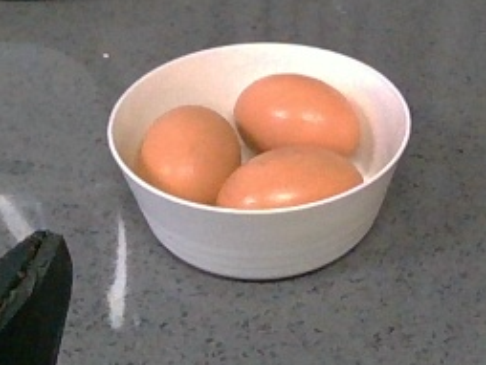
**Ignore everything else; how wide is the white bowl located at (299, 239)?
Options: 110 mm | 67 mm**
110 mm

